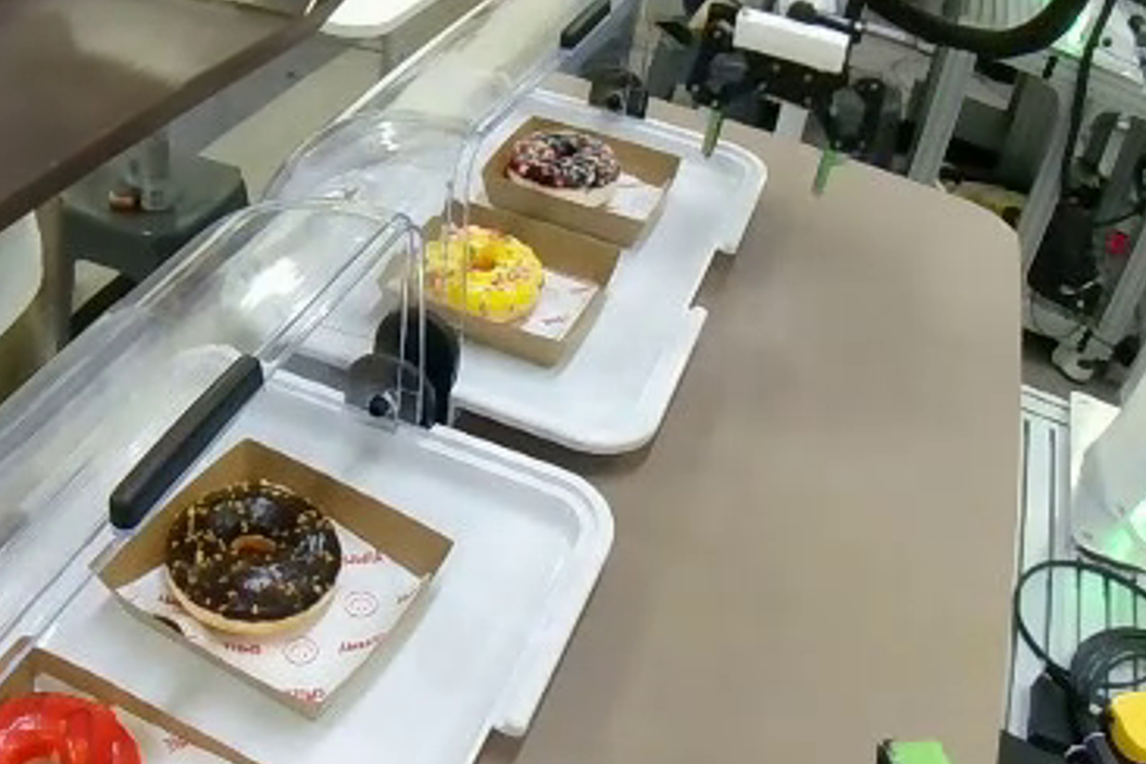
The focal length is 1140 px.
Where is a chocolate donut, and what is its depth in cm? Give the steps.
Location: (255, 558)
Opposite edges: (167, 558), (339, 558)
Span in pixels = 339 − 167 = 172 px
Real span ≈ 9.0 cm
Distance from the camera = focal length × real span / span in pixels = 1140 × 9.0 / 172 = 59.7 cm
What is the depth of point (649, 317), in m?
0.812
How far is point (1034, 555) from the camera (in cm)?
90.4
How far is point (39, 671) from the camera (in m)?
0.522
